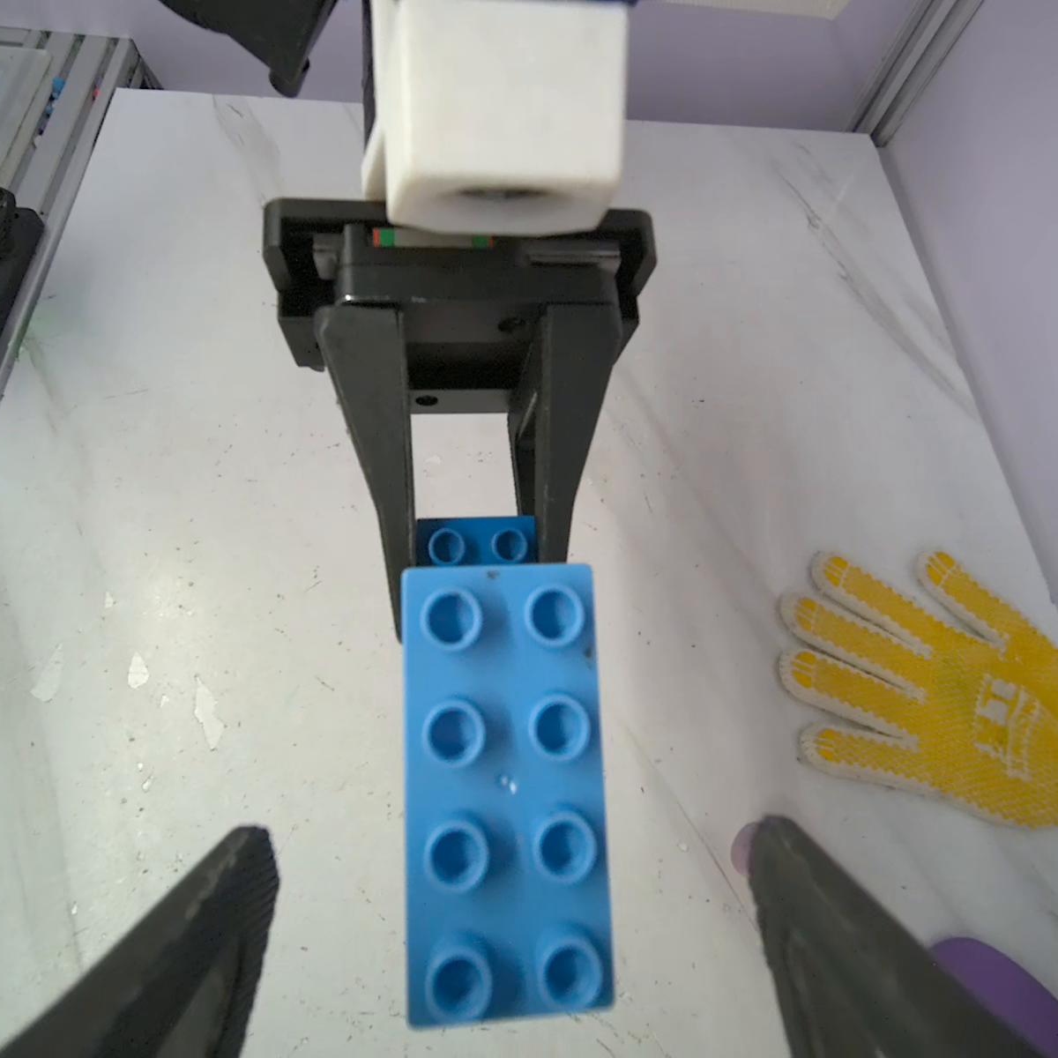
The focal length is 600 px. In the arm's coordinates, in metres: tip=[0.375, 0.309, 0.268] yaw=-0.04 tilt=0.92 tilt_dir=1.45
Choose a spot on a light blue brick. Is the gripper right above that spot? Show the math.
Light blue brick: pixel (508, 786)
Where the gripper would land: (509, 856)
Error right in the image ≈ -0.001 m
Error up in the image ≈ 0.009 m
Image right, in the arm's axes = (cos(yaw), sin(yaw)) = (cos(-0.04), sin(-0.04)) = (0.999, -0.040)
Image up, in the arm's axes = (-sin(yaw), cos(yaw)) = (0.040, 0.999)
Move = error right × image right + error up × image up = -0.001 × (0.999, -0.040) + 0.009 × (0.040, 0.999) = (-0.001, 0.009) m
Goal = tip + move = (0.375, 0.309) + (-0.001, 0.009) = (0.374, 0.318) m
Distance to move = √((-0.001)² + 0.009²) = 0.009 m
Lined up (within 0.02 m)? 0.009 < 0.02, so yes
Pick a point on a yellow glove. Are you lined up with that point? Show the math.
Yellow glove: pixel (971, 707)
Where the gripper would land: (509, 856)
Error right in the image ≈ 0.307 m
Error up in the image ≈ 0.068 m
Image right, in the arm's axes = (cos(yaw), sin(yaw)) = (cos(-0.04), sin(-0.04)) = (0.999, -0.040)
Image up, in the arm's axes = (-sin(yaw), cos(yaw)) = (0.040, 0.999)
Move = error right × image right + error up × image up = 0.307 × (0.999, -0.040) + 0.068 × (0.040, 0.999) = (0.309, 0.056) m
Goal = tip + move = (0.375, 0.309) + (0.309, 0.056) = (0.684, 0.365) m
Distance to move = √(0.309² + 0.056²) = 0.314 m
Lined up (within 0.02 m)? 0.314 ≥ 0.02, so no
